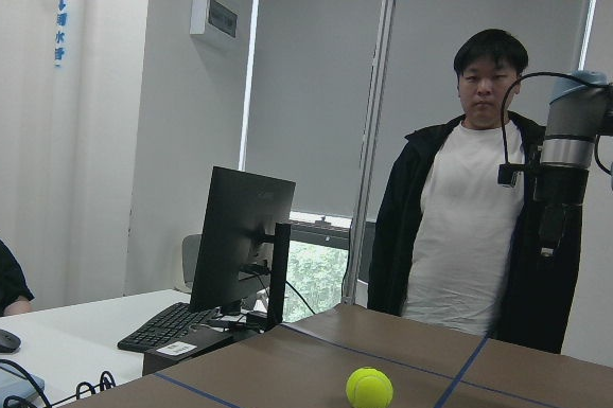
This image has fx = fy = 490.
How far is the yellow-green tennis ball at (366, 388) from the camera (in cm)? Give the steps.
Real size ≈ 6.7 cm
Edges: (352, 374), (385, 407)
Apparent size = √((385 − 352)² + (407 − 374)²) = 47 px
Depth = focal length × real size / apparent size = 490 × 6.7 / 47 = 69.9 cm
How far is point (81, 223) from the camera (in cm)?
245.5
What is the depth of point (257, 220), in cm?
126.0
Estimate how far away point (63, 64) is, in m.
2.40
